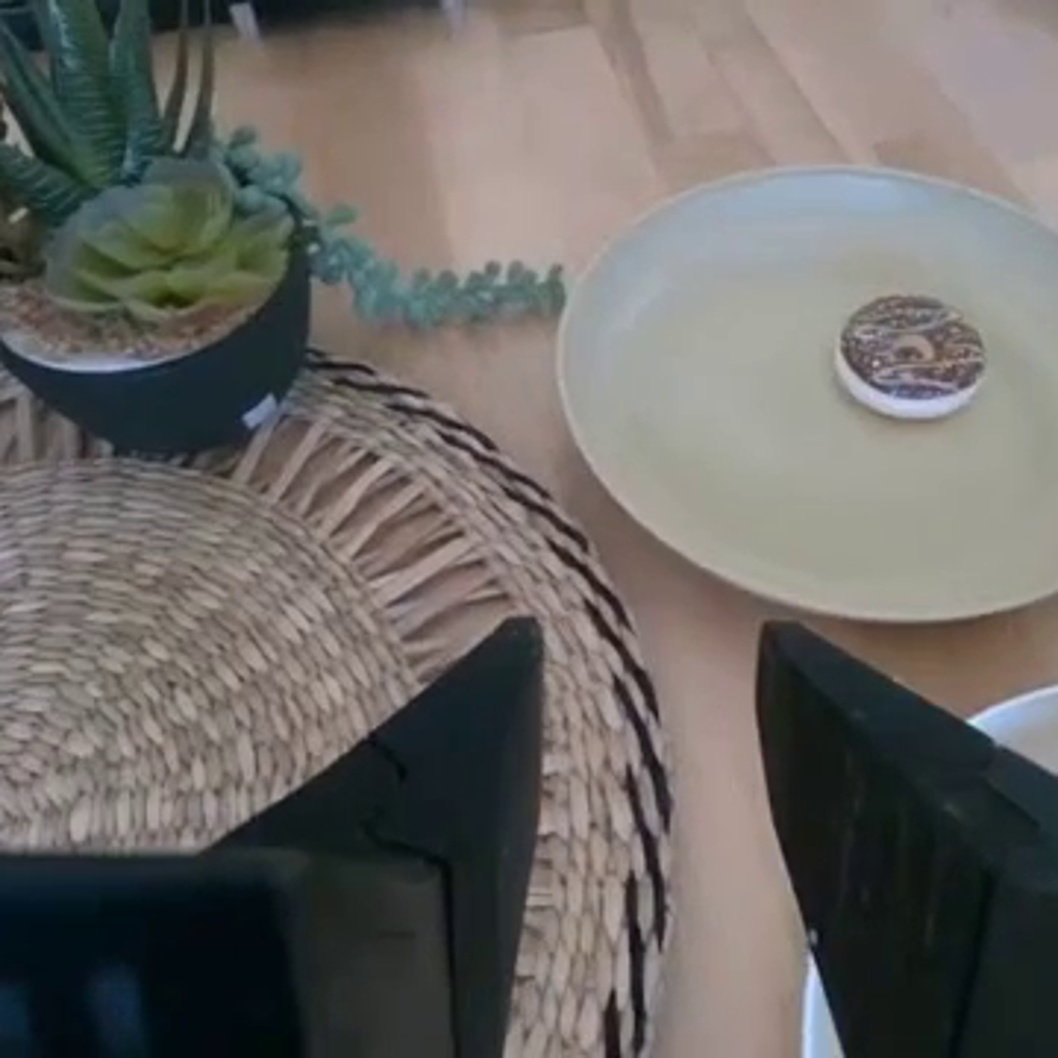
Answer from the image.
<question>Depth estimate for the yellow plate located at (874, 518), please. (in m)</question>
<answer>0.297 m</answer>
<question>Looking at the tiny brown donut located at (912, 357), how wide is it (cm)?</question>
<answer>4.7 cm</answer>
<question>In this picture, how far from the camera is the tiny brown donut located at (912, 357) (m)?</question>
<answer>0.318 m</answer>
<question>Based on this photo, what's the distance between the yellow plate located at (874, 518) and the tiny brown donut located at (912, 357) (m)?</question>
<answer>0.061 m</answer>
